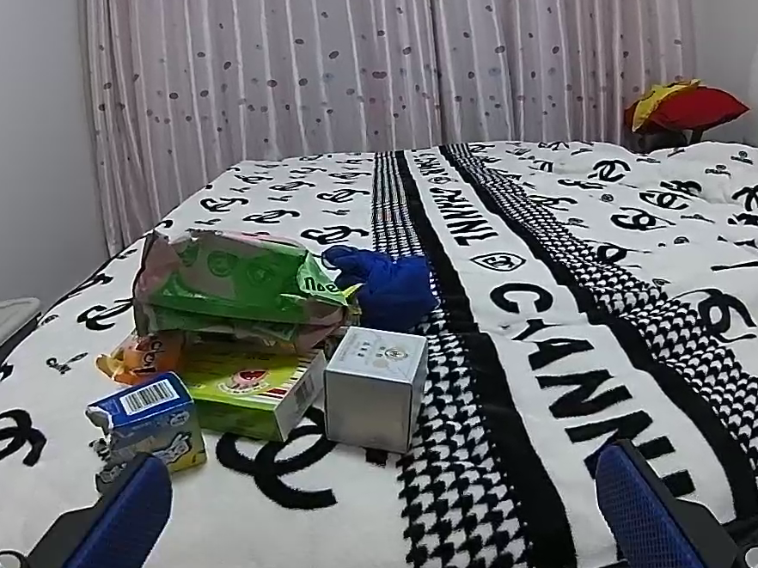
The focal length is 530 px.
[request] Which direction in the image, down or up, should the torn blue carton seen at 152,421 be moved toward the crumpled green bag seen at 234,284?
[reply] up
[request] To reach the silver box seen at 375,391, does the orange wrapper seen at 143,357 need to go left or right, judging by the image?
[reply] right
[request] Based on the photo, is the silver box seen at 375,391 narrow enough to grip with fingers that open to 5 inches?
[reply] yes
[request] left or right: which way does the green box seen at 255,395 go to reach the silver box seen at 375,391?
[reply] right
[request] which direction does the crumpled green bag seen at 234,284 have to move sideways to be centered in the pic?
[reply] right
